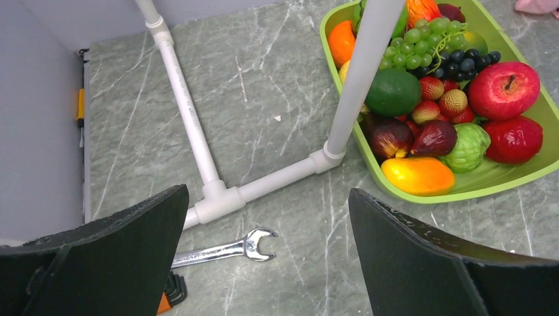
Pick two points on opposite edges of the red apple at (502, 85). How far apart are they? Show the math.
Physical size ≈ 7.5 cm
Opposite edges: (495, 63), (513, 117)
Size in pixels = sqrt((513 - 495)^2 + (117 - 63)^2) = 57 px
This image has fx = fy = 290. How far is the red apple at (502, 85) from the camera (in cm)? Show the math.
Depth = focal length * physical size / size in pixels = 290 * 7.5 / 57 = 38.2 cm
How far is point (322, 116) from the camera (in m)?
0.488
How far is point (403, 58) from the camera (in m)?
0.402
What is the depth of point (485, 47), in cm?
45.3
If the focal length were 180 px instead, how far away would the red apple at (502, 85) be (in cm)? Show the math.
Depth = focal length * physical size / size in pixels = 180 * 7.5 / 57 = 23.7 cm
